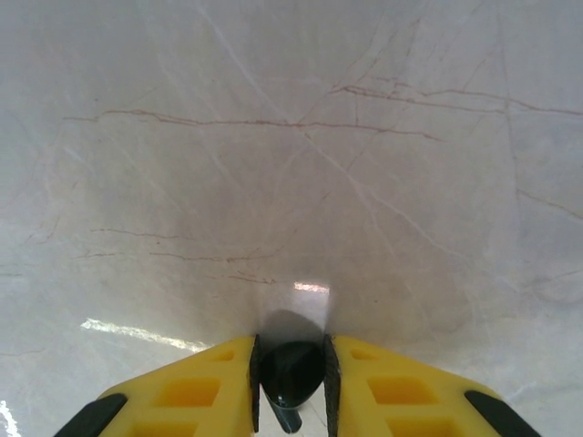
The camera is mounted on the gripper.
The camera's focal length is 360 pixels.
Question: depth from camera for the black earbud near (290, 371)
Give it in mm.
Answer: Maybe 87 mm.

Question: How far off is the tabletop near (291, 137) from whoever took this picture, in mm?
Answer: It's roughly 69 mm from the lens.

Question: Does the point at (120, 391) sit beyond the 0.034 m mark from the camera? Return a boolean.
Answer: True

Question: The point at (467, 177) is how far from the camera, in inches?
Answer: Close to 2.7 in.

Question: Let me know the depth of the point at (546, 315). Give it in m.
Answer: The depth is 0.081 m.

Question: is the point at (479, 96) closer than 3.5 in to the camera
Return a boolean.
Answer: True

